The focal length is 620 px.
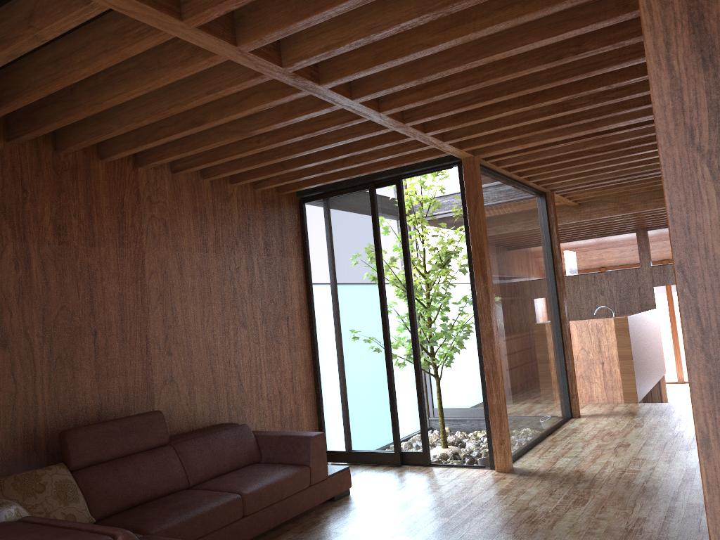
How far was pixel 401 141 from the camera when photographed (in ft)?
13.2

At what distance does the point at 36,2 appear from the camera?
2.21 m

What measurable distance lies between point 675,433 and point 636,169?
237cm

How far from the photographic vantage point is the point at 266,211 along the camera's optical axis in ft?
16.6

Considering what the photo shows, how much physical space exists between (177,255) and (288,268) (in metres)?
1.18

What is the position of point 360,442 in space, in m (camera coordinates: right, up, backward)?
(-0.08, -1.39, -5.12)

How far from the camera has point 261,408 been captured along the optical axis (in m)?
4.74

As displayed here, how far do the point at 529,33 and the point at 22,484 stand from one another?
3066 millimetres

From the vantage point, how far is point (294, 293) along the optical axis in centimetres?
526

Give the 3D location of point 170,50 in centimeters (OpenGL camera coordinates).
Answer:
(-85, 95, -267)

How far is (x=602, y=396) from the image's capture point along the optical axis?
690 centimetres

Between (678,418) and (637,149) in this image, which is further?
(678,418)

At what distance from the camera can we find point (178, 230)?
426 centimetres

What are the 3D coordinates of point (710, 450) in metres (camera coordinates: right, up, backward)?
(0.25, -0.13, -0.45)

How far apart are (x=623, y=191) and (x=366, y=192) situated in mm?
3270

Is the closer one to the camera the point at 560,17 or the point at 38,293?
the point at 560,17

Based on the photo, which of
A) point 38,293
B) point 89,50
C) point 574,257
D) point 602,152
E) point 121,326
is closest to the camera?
point 89,50

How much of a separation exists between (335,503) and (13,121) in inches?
116

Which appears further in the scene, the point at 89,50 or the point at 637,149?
the point at 637,149

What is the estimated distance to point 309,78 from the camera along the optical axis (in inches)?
113

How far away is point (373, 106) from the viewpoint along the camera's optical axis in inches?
132

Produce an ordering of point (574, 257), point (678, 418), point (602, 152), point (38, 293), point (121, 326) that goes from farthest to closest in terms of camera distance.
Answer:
1. point (574, 257)
2. point (678, 418)
3. point (602, 152)
4. point (121, 326)
5. point (38, 293)

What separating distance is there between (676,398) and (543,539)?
7237 millimetres
